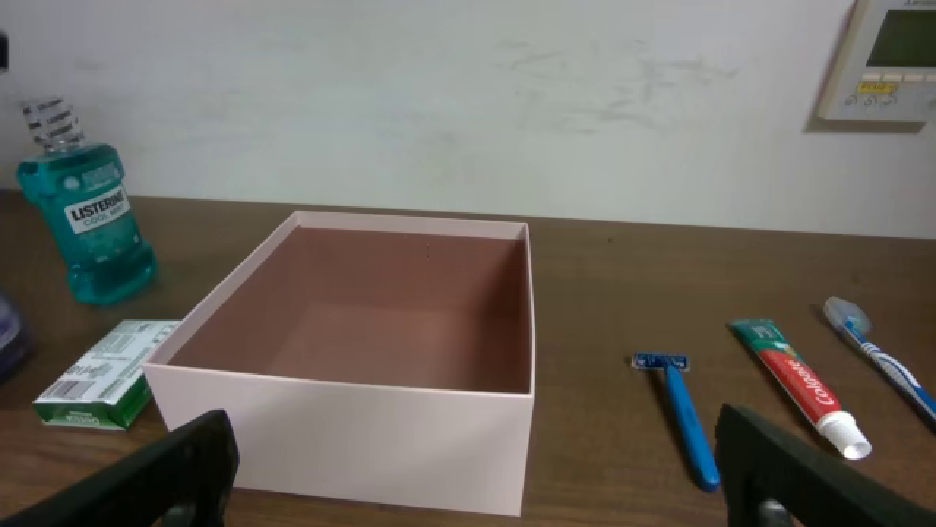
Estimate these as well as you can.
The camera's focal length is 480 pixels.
Q: Poking the toothpaste tube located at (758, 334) so it drifts away from the green mouthwash bottle located at (69, 177): left or right side, as the camera sees it?
A: left
Q: Which way should the camera pan to bring the green mouthwash bottle located at (69, 177) to the middle of the frame: right or left?
A: left
Q: To measure how far the toothpaste tube is from the gripper, holding the tape's zero end at the gripper, which way would the tape run as seen from the camera, left or right?
A: right
Q: If this photo were flipped upside down, would the toothpaste tube appear below the green mouthwash bottle located at (69, 177)?
A: no
Q: If fog creeps into the image from the bottom edge, which of the green mouthwash bottle located at (69, 177) or the toothpaste tube is swallowed first?
A: the toothpaste tube
